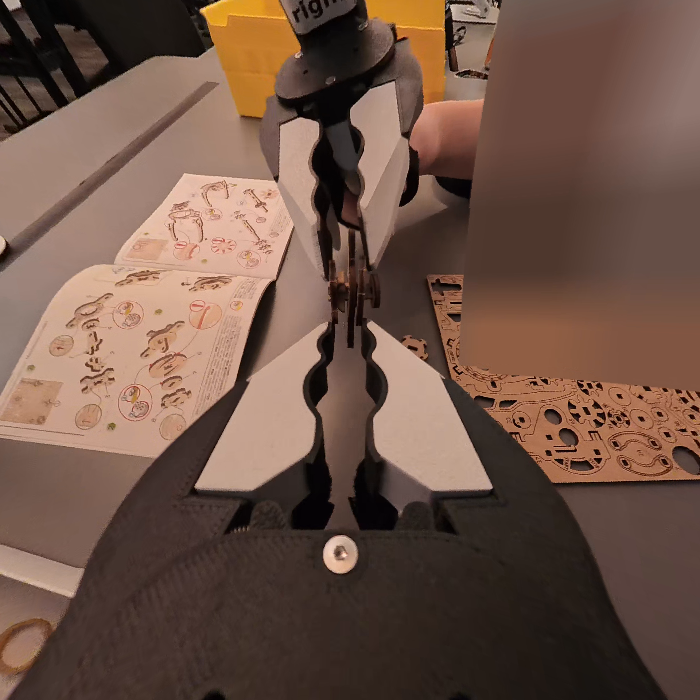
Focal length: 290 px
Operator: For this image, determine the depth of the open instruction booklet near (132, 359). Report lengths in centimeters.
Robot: 19
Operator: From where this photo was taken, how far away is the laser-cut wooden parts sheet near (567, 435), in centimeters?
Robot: 18
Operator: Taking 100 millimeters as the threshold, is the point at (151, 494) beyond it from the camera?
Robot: No.
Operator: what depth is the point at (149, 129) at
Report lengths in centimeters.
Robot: 40
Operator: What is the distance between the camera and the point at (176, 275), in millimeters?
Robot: 229
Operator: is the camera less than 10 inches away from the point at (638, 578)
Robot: Yes.
